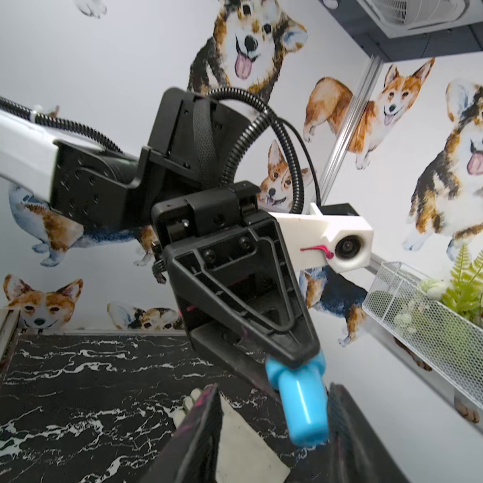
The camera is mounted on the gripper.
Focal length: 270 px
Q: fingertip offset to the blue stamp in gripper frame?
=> 0.3 inches to the right, 0.4 inches down and 0.1 inches forward
